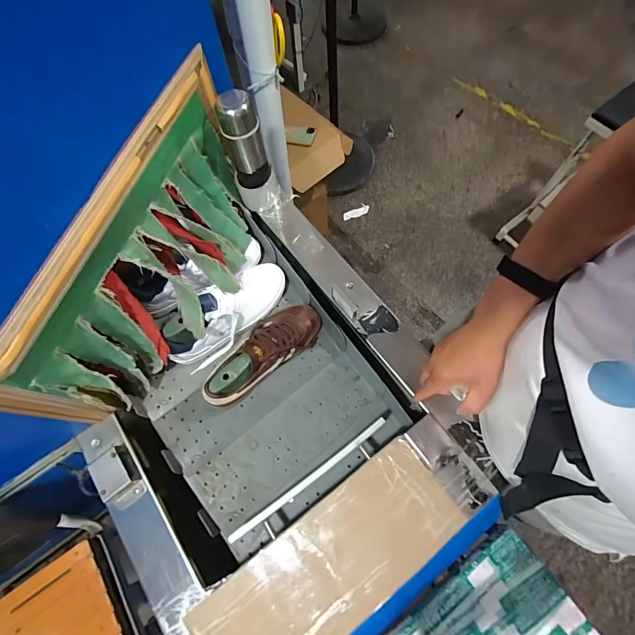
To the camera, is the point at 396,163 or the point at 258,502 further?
the point at 396,163

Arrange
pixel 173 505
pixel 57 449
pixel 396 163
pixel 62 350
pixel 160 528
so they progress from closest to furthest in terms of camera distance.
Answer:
pixel 62 350 < pixel 160 528 < pixel 57 449 < pixel 173 505 < pixel 396 163

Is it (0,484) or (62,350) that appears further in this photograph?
(0,484)

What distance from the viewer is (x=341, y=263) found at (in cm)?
72.0

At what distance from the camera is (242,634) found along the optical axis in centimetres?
51.1

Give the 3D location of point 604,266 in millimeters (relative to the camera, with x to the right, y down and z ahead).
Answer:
(304, -54, 371)

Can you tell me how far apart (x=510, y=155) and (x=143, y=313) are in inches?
76.03

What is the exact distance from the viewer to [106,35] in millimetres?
594

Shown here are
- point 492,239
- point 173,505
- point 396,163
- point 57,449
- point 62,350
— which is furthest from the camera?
point 396,163

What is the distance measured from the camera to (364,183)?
1715mm

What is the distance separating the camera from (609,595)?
112.4cm

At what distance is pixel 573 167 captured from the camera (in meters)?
1.373

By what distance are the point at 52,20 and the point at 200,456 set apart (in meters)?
0.768

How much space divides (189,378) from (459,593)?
0.598 m

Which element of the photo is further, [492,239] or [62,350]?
[492,239]

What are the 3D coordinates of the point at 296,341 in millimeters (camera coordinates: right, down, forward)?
(-40, 45, 656)

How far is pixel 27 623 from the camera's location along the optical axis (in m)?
0.644

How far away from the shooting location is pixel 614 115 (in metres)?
1.019

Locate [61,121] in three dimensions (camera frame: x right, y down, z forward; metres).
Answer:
(-0.492, -0.377, 0.674)

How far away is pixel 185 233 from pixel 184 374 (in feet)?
0.893

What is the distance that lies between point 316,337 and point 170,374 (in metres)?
0.297

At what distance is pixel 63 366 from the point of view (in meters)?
0.488

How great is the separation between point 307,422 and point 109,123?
722 millimetres
